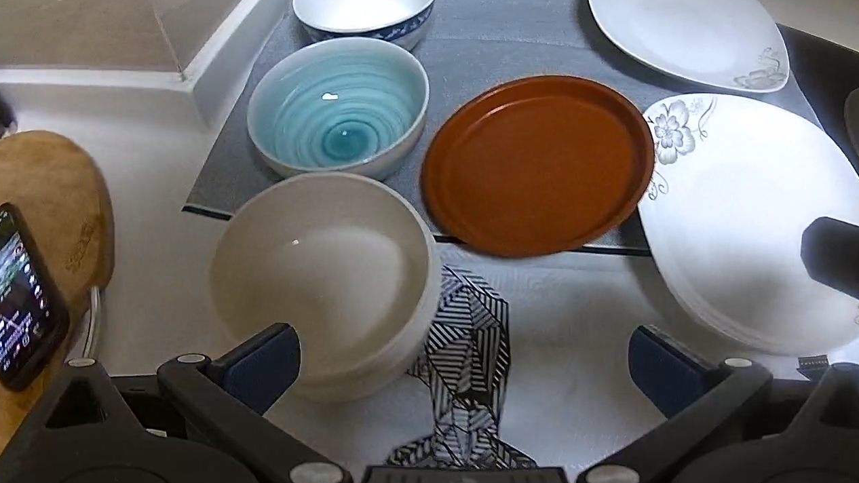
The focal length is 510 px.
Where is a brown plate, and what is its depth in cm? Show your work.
Pixel: (539, 166)
Edges: (420, 187), (654, 145)
Span in the image = sqrt((654 - 420)^2 + (187 - 145)^2) = 238 px
Real span: about 15.1 cm
Distance from the camera = focal length * real span / span in the image = 510 * 15.1 / 238 = 32.4 cm
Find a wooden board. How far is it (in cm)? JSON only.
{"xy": [60, 205], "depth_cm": 31.1}
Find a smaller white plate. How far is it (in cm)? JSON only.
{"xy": [684, 30], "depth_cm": 44.2}
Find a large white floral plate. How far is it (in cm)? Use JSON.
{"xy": [752, 224], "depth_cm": 30.3}
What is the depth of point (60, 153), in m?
0.342
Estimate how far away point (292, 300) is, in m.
0.274
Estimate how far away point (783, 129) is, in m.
0.322
